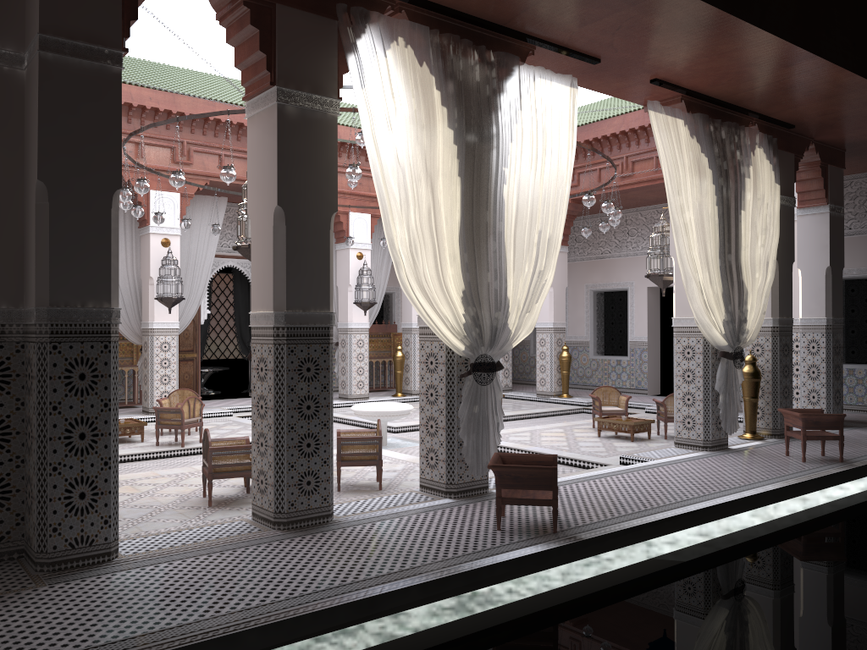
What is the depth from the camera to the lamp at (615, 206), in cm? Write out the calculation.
Opposite edges: (615, 180), (614, 228)
Physical size across the view ≈ 33.4 cm
Size in the image = √((615 - 614)² + (228 - 180)²) = 48 px
Focal length ≈ 750 px
Distance = focal length × physical size / size in the image = 750 × 33.4 / 48 = 521.9 cm
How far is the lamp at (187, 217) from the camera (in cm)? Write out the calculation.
Opposite edges: (185, 183), (182, 229)
Physical size across the view ≈ 32.9 cm
Size in the image = √((185 - 182)² + (229 - 183)²) = 46 px
Distance = focal length × physical size / size in the image = 750 × 32.9 / 46 = 536.4 cm
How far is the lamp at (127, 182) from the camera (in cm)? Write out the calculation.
Opposite edges: (124, 151), (124, 212)
Physical size across the view ≈ 36.1 cm
Size in the image = 212 - 151 = 61 px
Distance = focal length × physical size / size in the image = 750 × 36.1 / 61 = 443.9 cm
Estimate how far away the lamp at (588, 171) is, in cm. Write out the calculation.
Opposite edges: (587, 148), (587, 212)
Physical size across the view ≈ 37.6 cm
Size in the image = 212 - 148 = 64 px
Distance = focal length × physical size / size in the image = 750 × 37.6 / 64 = 440.6 cm
